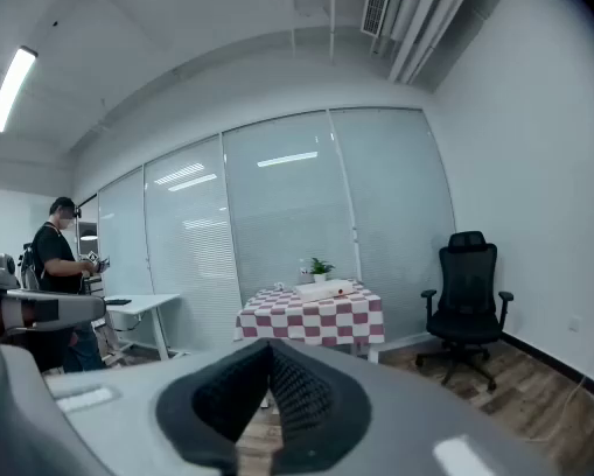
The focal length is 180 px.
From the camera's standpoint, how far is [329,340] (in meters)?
0.90

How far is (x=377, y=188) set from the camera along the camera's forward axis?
1.56 metres

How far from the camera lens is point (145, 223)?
163.8 cm

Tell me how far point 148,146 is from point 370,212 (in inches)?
107.17

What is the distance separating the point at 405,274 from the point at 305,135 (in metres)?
1.60

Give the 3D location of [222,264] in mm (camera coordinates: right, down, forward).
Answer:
(-714, 250, 1578)

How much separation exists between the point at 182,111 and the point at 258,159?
1327mm

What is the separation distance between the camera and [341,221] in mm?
1564

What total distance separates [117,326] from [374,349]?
3.14m

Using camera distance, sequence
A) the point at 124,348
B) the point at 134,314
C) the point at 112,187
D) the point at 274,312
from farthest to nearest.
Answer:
the point at 112,187 → the point at 124,348 → the point at 134,314 → the point at 274,312

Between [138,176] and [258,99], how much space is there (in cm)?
176.9

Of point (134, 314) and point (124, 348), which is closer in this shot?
point (134, 314)

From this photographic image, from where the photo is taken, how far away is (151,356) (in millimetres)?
1430

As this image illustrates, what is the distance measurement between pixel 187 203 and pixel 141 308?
113.7 cm

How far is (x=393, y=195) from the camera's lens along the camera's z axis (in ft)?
5.10

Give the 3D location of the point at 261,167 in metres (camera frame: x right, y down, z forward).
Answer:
(-0.321, -0.683, 1.618)

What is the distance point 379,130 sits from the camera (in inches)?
62.91

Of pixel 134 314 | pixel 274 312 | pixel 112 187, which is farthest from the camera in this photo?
pixel 112 187

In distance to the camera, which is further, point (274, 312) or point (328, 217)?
point (328, 217)

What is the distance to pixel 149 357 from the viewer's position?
4.605 ft

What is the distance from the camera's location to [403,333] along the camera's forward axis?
1.48 m

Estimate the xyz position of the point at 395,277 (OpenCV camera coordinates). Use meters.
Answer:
(0.896, 0.340, 1.513)

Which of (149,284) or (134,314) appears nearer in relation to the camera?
(134,314)
